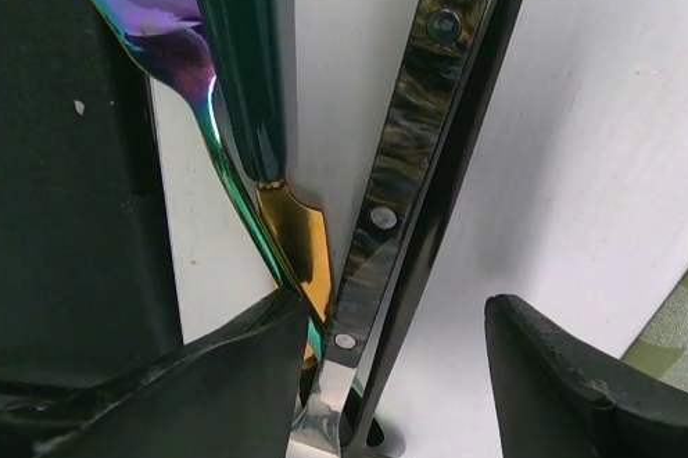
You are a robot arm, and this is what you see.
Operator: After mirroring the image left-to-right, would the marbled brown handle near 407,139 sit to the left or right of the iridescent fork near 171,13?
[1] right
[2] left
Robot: [2]
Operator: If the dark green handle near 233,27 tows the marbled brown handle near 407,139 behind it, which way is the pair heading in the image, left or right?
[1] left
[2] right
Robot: [1]
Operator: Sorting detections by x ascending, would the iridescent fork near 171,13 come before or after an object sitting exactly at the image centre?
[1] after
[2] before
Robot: [2]
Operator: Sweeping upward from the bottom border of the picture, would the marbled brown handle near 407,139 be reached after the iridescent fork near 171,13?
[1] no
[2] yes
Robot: [1]
